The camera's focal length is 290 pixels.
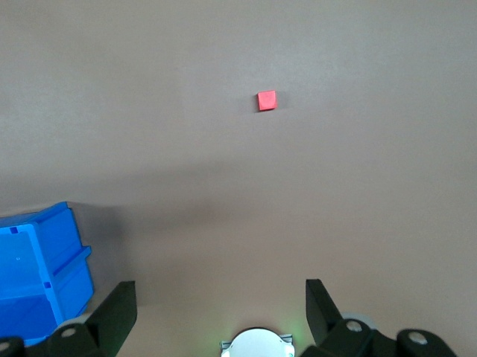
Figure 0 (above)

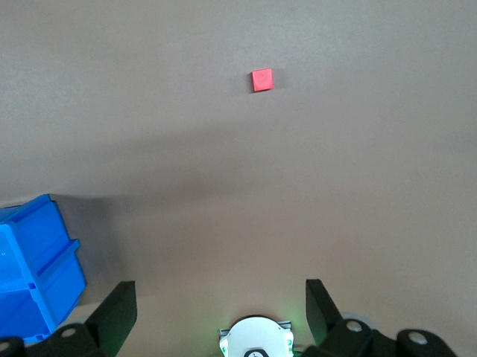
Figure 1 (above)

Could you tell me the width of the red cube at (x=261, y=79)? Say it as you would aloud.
Thirty-seven millimetres
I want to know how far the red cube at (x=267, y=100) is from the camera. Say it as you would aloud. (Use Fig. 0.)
Five hundred eighty millimetres
